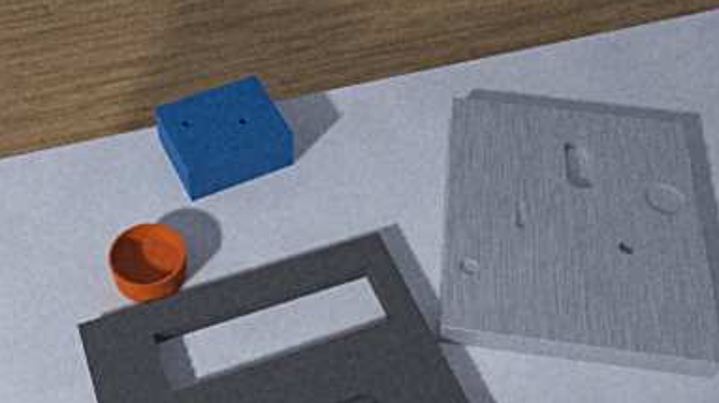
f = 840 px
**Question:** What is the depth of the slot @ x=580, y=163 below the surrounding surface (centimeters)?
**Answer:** 1.0

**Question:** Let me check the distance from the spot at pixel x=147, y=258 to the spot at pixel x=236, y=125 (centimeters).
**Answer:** 10.8

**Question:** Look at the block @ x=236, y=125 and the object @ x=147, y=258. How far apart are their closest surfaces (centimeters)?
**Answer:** 3.7

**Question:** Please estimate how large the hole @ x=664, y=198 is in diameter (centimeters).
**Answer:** 2.6

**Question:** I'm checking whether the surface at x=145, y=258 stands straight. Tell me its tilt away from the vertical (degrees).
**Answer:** 90

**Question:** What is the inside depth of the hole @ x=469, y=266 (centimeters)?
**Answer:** 0.3

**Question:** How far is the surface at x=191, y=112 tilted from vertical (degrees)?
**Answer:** 89

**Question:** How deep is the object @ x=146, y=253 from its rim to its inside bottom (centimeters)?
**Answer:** 1.5

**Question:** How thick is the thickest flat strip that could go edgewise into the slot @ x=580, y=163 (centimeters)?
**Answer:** 1.9

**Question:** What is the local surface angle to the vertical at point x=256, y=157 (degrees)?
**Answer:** 1

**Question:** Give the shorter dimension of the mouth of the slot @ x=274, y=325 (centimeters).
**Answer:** 4.0

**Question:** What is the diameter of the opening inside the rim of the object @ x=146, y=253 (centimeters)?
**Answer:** 4.4

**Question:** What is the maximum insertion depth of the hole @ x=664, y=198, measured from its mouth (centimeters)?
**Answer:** 0.3

